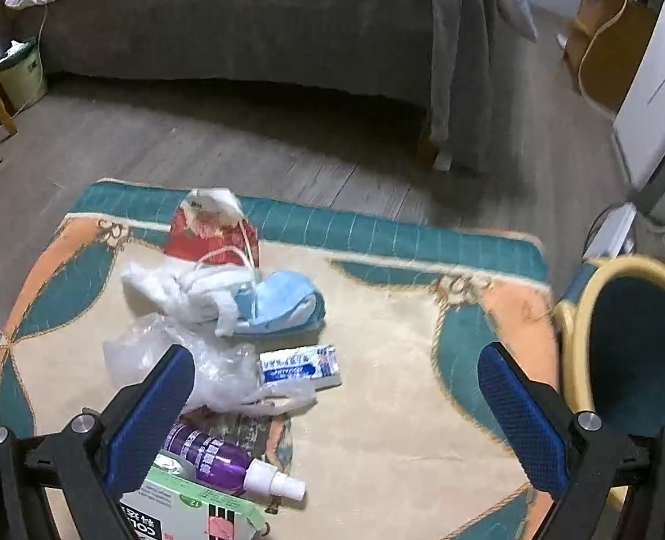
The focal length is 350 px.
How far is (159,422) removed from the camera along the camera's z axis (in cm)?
8.2

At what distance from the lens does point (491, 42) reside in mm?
470

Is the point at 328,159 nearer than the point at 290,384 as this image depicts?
No

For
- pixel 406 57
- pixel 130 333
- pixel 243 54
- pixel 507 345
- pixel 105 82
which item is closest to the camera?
pixel 130 333

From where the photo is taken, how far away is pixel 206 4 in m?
0.583

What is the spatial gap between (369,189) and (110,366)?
1.831ft

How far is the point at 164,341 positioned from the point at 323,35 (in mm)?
598

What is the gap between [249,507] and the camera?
0.155 metres

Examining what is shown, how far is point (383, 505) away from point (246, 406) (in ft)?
0.372

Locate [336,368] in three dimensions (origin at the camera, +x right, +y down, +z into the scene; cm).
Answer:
(0.3, 6.9, 24.2)

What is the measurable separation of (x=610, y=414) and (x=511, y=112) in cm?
86.3

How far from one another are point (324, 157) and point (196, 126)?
0.346 m

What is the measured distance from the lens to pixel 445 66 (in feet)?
1.512

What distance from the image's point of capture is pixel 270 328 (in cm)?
24.0

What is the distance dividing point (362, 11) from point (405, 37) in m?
0.089

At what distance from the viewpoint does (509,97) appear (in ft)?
3.037

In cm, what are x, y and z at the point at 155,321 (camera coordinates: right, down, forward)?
(-12.3, 3.7, 22.2)

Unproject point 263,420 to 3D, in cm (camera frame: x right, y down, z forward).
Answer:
(-4.8, 10.5, 22.6)

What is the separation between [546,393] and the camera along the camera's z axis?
77 mm

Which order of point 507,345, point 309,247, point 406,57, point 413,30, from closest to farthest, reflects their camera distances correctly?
point 507,345
point 309,247
point 413,30
point 406,57

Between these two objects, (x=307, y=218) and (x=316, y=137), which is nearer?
(x=307, y=218)

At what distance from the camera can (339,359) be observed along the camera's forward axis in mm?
252
